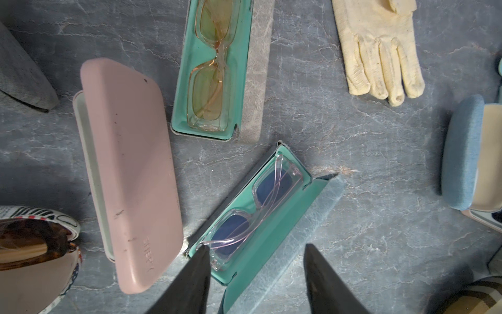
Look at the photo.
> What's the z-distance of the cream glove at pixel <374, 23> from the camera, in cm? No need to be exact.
The estimated depth of the cream glove at pixel <374, 23> from the camera is 25 cm.
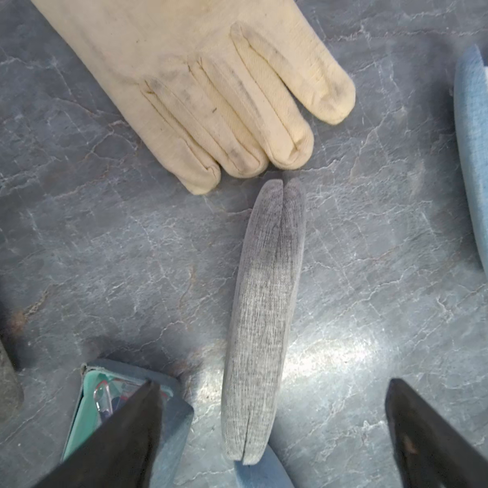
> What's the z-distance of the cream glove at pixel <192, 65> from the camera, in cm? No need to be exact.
The estimated depth of the cream glove at pixel <192, 65> from the camera is 17 cm.
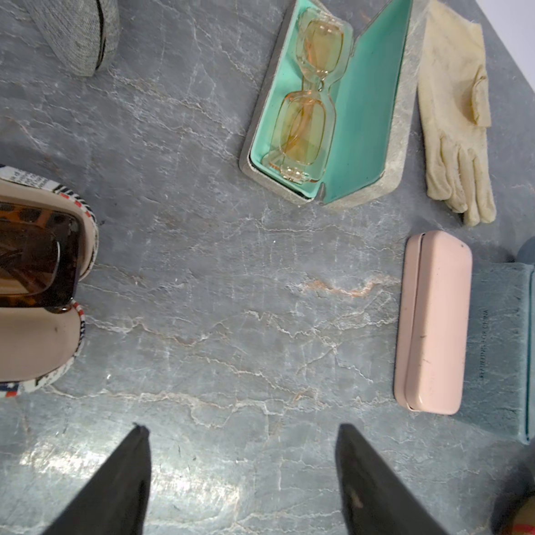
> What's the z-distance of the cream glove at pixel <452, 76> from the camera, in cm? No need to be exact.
The estimated depth of the cream glove at pixel <452, 76> from the camera is 38 cm.
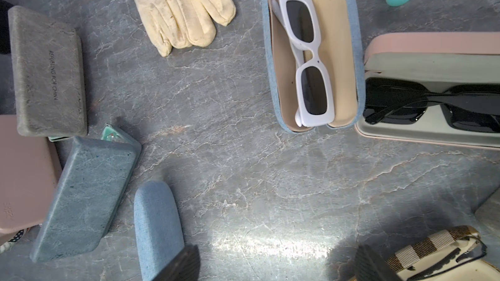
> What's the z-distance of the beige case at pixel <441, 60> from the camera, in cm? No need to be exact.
The estimated depth of the beige case at pixel <441, 60> from the camera is 17 cm.
